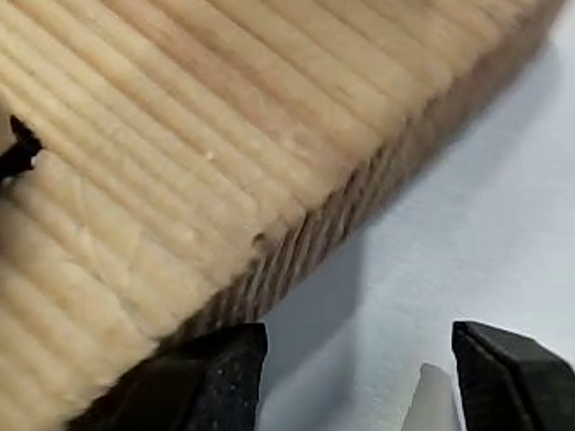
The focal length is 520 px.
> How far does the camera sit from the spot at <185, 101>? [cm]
About 10.0 centimetres
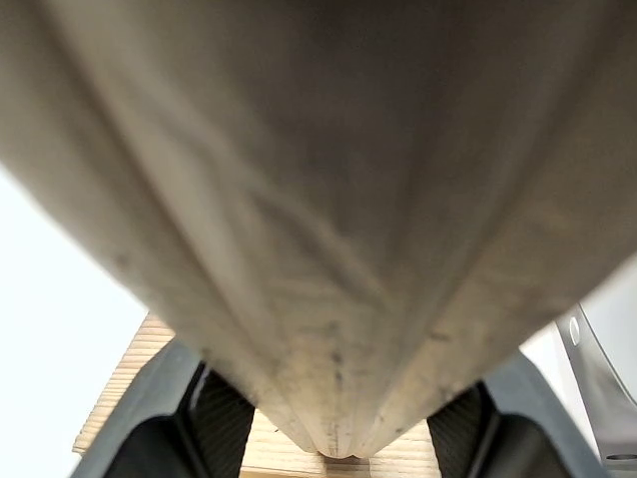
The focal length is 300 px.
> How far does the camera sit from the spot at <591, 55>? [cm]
About 2.7 centimetres
